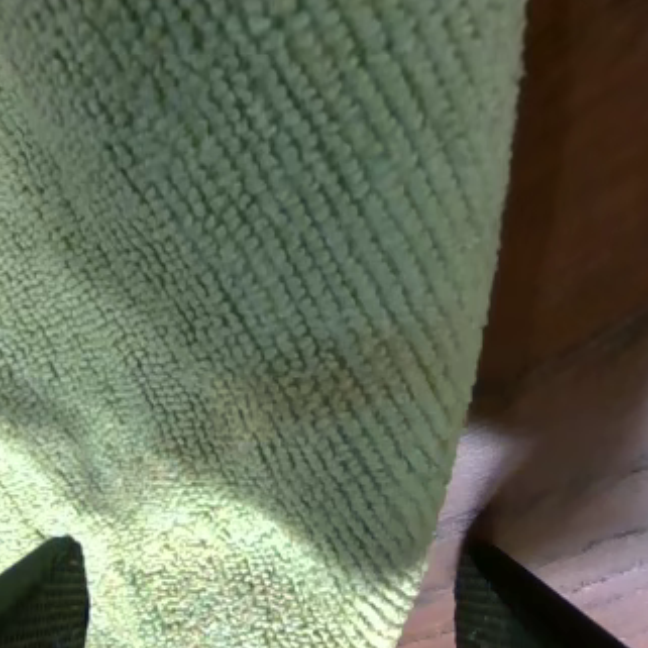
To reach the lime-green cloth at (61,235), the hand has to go left.
